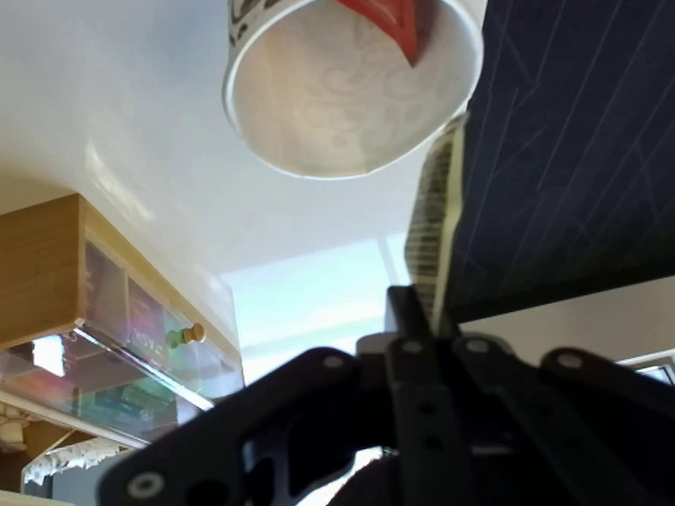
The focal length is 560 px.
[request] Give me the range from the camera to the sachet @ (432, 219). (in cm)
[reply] 15.1 cm.
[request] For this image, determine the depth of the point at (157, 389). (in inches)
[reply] 18.0 in.
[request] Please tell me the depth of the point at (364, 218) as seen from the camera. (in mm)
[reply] 464 mm.
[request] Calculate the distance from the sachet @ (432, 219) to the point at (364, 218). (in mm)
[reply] 314 mm.
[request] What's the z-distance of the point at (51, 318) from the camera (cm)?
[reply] 32.0 cm.
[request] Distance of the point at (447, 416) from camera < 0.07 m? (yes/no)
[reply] No.
